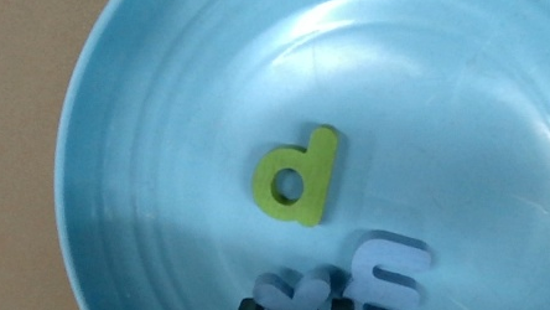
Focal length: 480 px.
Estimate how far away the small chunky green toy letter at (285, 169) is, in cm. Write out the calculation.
True size ~ 2.3 cm
Edges: (258, 163), (330, 179)
Size in pixels = sqrt((330 - 258)**2 + (179 - 163)**2) = 74 px
Depth = focal length * true size / size in pixels = 480 * 2.3 / 74 = 14.9 cm
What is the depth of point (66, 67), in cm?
16.7
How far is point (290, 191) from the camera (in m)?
0.16
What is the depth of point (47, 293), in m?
0.19
